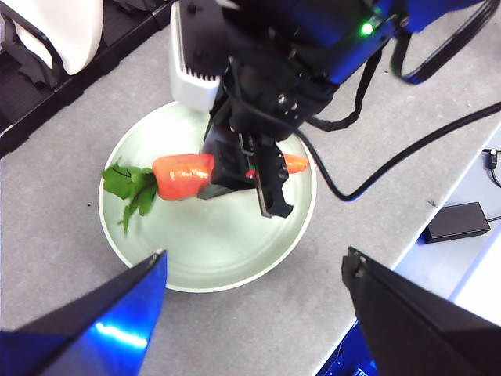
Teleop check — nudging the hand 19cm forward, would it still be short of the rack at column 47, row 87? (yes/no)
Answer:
yes
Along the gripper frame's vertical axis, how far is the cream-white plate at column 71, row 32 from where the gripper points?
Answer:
You'd move 9.4cm up.
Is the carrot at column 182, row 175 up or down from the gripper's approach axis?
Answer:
The gripper should go down.
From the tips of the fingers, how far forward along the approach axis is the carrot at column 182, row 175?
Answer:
Something like 16.6cm.
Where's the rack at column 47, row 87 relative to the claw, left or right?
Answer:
Left, that's it.
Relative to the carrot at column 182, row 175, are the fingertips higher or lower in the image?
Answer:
The fingertips are lower in the image.
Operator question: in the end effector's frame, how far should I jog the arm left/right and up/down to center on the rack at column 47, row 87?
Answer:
The gripper should go 23.3cm left and 3.8cm up.
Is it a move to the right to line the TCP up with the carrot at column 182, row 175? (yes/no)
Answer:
no
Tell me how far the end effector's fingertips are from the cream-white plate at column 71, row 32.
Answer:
Close to 37.0cm.
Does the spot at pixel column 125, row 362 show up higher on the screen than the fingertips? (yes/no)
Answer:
No.
